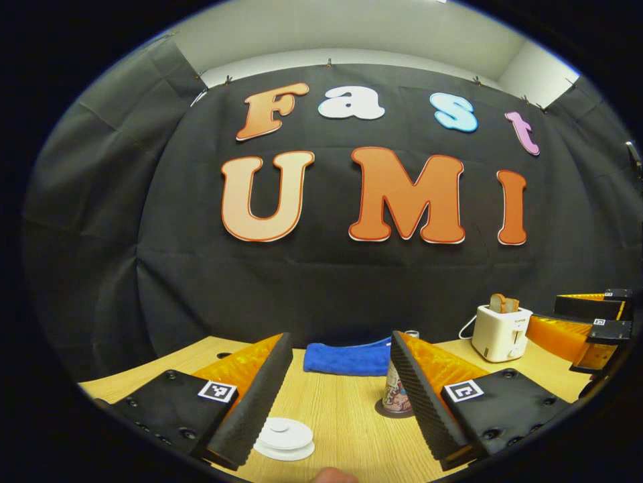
Prompt: How far away does the spot at pixel (241,109) sit from the point where this was shot?
Response: 0.658 m

Prompt: So is the spot at pixel (177,185) further from the camera than 0.3 m, would you say?
Response: yep

Prompt: Depth estimate for the spot at pixel (279,213), please.
Response: 0.643 m

Prompt: Range to the spot at pixel (318,370)?
Response: 0.460 m

